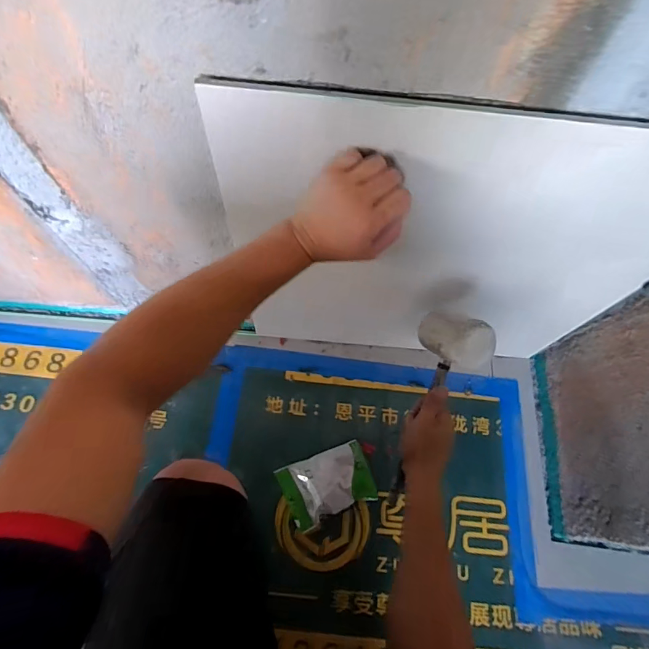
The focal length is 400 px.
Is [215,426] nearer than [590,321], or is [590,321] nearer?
[590,321]

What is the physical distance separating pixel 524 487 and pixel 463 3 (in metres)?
0.781

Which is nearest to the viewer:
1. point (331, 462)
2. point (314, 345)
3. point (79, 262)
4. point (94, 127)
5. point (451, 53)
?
point (451, 53)

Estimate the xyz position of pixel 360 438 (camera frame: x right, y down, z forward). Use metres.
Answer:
(0.071, 0.225, 0.803)

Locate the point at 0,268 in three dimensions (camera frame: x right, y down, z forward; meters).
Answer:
(-0.568, -0.099, 0.708)

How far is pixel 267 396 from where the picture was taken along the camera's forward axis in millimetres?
821

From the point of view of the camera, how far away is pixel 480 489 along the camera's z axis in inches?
30.40

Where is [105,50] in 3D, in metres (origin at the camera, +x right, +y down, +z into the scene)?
(-0.188, -0.235, 0.347)

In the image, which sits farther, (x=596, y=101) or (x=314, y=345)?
(x=314, y=345)

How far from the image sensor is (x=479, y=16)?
0.303 m

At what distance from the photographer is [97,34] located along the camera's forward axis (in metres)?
0.335

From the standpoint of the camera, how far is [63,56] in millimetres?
356

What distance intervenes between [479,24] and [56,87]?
15.01 inches

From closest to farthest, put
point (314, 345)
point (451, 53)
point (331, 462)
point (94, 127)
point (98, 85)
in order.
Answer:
point (451, 53) → point (98, 85) → point (94, 127) → point (331, 462) → point (314, 345)

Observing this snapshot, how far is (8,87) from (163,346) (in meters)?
0.301

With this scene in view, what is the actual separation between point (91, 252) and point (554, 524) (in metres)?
0.941

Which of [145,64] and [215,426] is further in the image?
[215,426]

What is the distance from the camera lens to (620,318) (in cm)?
65.9

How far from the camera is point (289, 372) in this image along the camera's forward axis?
2.763ft

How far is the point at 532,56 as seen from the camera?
32.7 cm

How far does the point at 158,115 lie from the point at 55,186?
0.687 ft

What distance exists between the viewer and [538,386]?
86.4cm

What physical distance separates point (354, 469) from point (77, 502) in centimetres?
55.7
